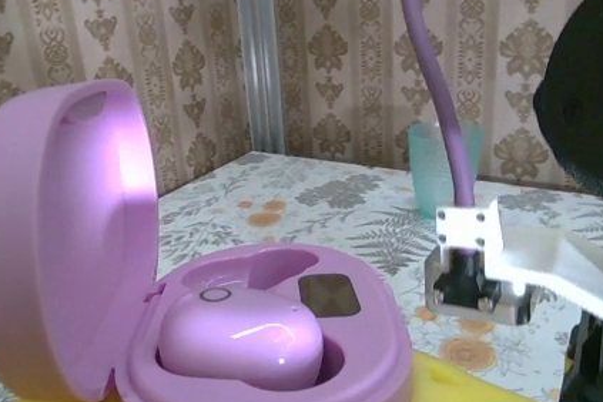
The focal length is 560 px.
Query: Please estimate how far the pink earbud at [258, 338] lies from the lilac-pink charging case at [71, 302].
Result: 1.1 inches
